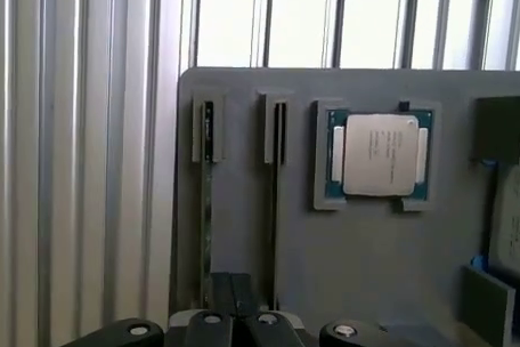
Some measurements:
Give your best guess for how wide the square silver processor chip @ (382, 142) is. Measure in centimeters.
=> About 3.7 centimeters
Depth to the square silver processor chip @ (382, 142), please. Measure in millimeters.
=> About 231 millimeters
